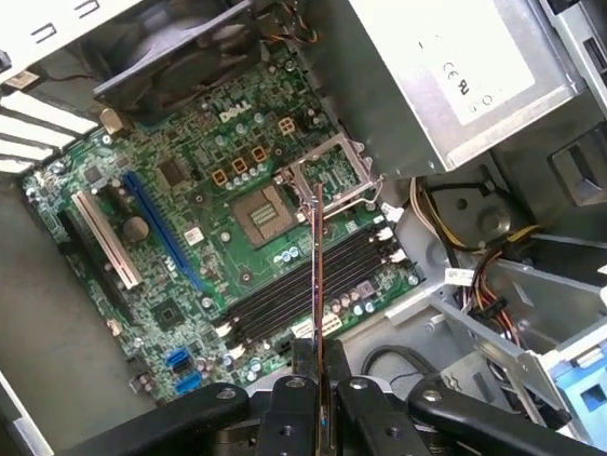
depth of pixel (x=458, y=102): 210 mm.
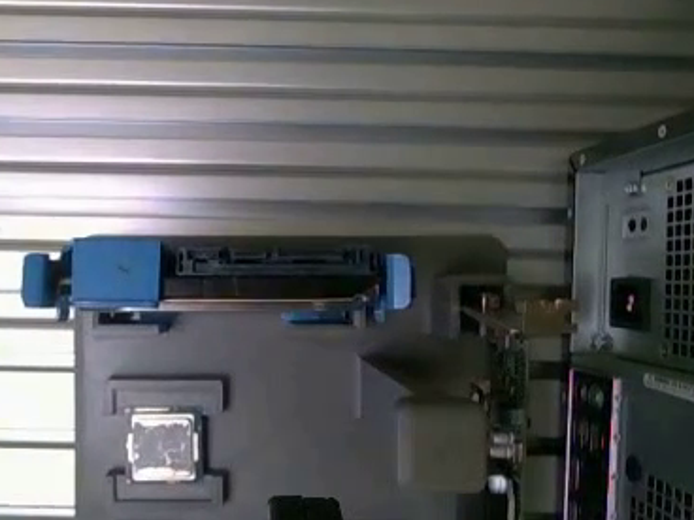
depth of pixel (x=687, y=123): 298 mm.
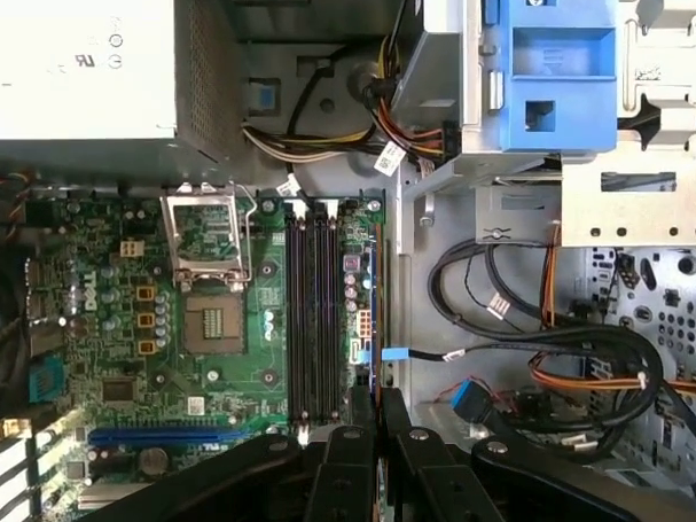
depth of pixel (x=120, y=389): 309 mm.
